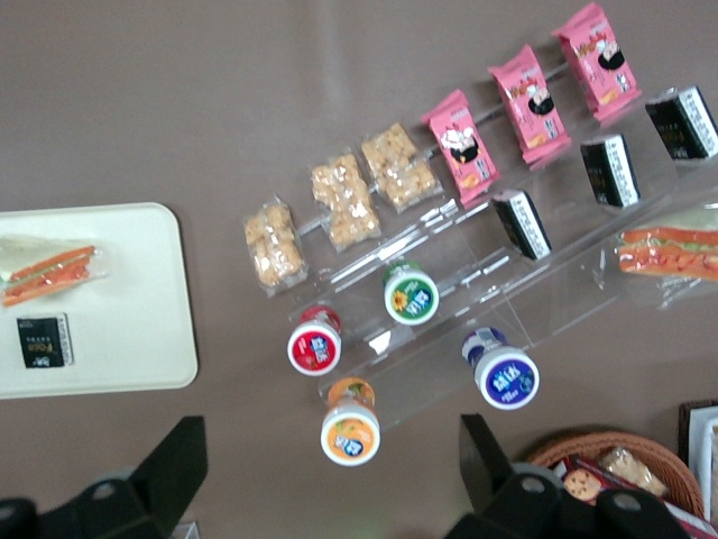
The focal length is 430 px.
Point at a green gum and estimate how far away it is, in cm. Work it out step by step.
Location: (411, 294)
Edges: (384, 294), (439, 294)
Apparent span = 439 − 384 = 55 px
Physical span ≈ 5.6 cm
Depth = focal length × physical span ÷ apparent span = 430 × 5.6 ÷ 55 = 43.8 cm
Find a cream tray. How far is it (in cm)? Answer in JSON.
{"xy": [123, 292], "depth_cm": 60.7}
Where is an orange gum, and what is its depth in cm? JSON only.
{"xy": [350, 434], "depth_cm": 39.6}
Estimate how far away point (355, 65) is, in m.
0.559
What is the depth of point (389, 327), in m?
0.619
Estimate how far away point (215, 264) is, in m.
0.603
